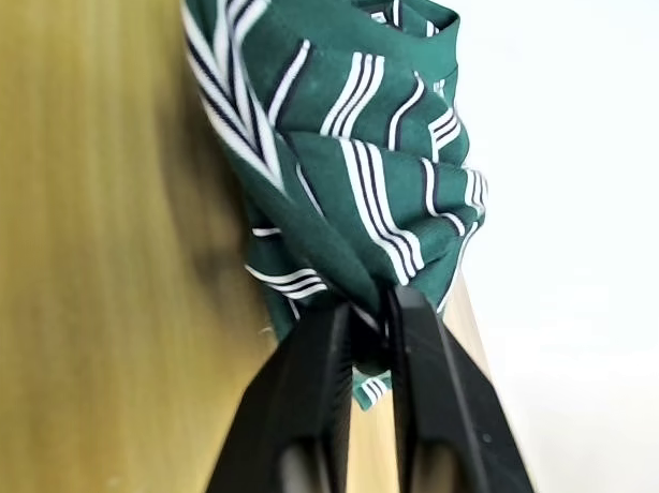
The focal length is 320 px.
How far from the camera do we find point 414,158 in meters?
0.14

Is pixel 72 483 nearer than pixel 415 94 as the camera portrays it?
Yes

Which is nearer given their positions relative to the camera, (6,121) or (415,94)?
(6,121)

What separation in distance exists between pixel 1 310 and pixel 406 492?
9.5 cm

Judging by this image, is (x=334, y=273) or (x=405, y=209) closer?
(x=334, y=273)

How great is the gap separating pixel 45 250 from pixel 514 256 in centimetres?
64.5

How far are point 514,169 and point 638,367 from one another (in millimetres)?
386

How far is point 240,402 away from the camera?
0.06 metres

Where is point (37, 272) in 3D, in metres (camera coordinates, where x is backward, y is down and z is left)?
(-0.081, 0.006, 0.071)

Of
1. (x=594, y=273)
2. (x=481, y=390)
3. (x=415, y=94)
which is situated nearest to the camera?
(x=481, y=390)

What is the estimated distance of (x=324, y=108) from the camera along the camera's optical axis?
131mm

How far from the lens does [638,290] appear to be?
506 mm

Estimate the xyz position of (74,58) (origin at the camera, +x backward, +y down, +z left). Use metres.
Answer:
(-0.104, -0.057, 0.077)

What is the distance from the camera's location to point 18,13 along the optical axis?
9.4cm

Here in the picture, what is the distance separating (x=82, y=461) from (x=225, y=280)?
0.06 metres

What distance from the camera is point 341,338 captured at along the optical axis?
0.234 feet

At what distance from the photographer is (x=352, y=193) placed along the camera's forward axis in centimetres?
12.1

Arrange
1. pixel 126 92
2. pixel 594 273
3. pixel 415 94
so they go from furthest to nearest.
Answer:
pixel 594 273
pixel 415 94
pixel 126 92

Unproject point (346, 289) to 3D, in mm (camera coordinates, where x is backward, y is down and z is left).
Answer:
(-84, 11, -4)

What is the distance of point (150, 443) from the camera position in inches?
3.55

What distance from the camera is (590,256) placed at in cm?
53.4

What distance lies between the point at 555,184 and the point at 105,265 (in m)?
0.65

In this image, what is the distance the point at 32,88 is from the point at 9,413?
0.273 feet
